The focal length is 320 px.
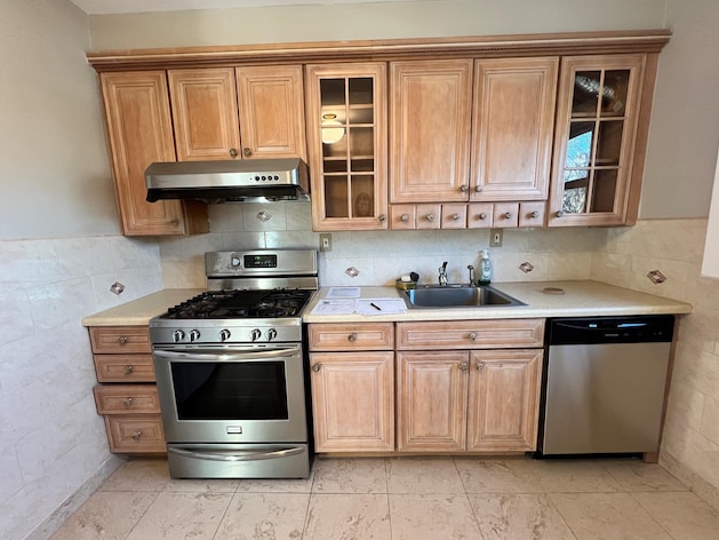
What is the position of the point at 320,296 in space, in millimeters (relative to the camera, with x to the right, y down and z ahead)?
(-246, 169, 1989)

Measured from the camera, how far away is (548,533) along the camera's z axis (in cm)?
141

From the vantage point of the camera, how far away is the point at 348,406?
1728 millimetres

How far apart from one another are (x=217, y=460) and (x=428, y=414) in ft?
3.82

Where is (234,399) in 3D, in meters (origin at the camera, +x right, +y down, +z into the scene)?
(-0.66, 0.69, 1.67)

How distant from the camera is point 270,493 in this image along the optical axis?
165 centimetres

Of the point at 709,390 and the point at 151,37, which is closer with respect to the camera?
the point at 709,390

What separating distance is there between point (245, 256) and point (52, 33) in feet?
4.70

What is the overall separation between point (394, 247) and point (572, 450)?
60.4 inches

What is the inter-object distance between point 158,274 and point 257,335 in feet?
3.87

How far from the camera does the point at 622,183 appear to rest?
180 centimetres

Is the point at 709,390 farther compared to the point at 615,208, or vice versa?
the point at 615,208

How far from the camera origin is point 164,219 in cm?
190

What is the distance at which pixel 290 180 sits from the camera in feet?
5.13

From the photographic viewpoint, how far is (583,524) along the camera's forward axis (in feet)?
4.76

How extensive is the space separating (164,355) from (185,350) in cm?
12

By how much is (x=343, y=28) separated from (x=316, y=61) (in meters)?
0.29

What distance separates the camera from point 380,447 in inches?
69.6

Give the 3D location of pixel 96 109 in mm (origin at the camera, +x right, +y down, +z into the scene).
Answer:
(-1479, -903, 1762)

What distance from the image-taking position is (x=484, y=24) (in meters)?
1.76
